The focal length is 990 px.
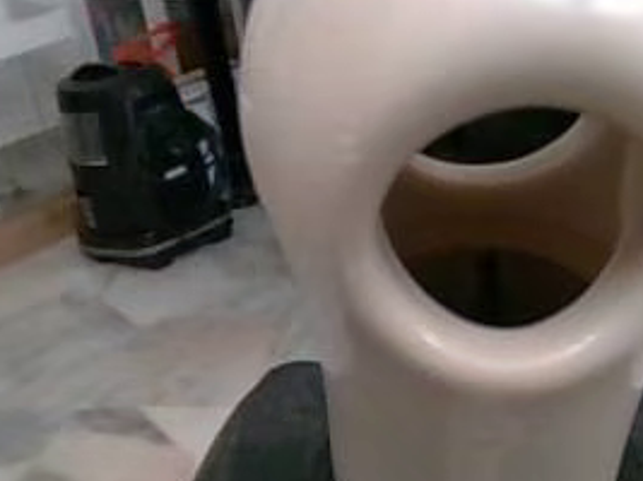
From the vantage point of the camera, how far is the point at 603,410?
0.06m

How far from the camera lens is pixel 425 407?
0.06 meters

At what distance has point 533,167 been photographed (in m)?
0.06

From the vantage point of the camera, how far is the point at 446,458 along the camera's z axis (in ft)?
0.20

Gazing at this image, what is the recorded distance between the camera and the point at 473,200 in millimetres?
66

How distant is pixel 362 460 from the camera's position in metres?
0.07
